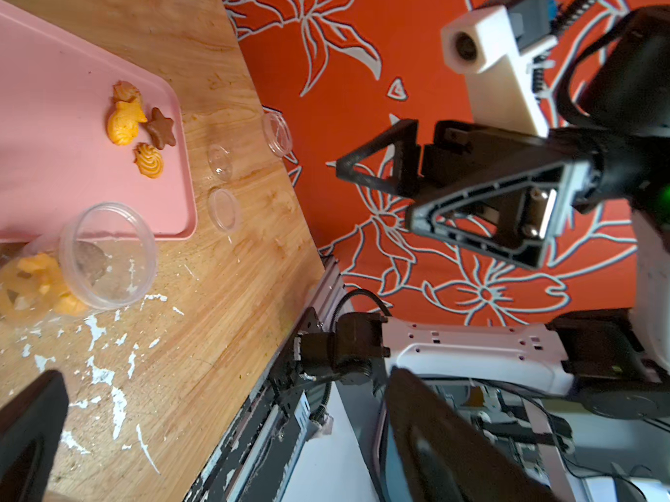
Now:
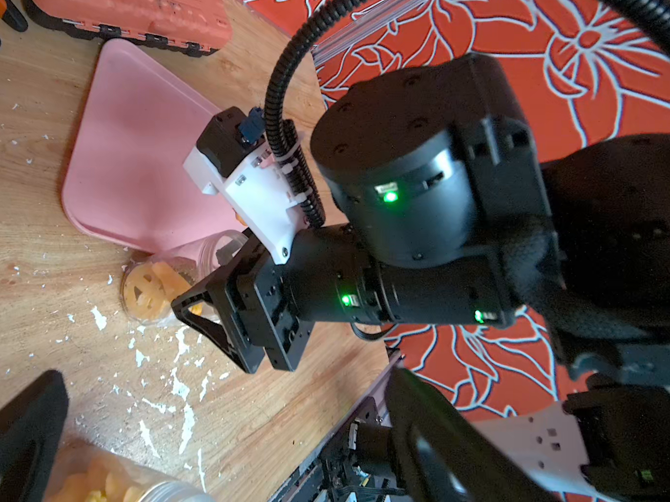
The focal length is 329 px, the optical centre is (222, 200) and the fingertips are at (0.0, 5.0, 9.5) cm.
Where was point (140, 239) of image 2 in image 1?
[6, 229]
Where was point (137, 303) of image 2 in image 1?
[15, 308]
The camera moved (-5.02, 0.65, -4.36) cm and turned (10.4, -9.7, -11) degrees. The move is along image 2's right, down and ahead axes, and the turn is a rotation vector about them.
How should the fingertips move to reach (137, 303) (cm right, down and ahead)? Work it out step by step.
Same point in image 1: (15, 308)
Lens distortion: small
With the camera's turn undone = (15, 308) rotated by (-10.4, 9.7, 11) degrees = (54, 328)
Shift in x = 54 - 137 = -83 px
Pixels from centre = 54 - 222 = -168 px
Depth = (focal length × move right - pixels from centre × move ahead) / shift = (329 × (-5.02) - (-168) × (-4.36)) / (-83) = (-1651.58 - 732.48) / (-83) = -2384.06 / (-83) = 28.7 cm
Right of the camera ≈ -7.5 cm
Down from the camera ≈ 8.4 cm
Offset = (right, down, depth) - fingertips = (-7.5, 8.4, 28.7) - (0.0, 5.0, 9.5) = (-7.5, 3.4, 19.2) cm
Between the fingers? no
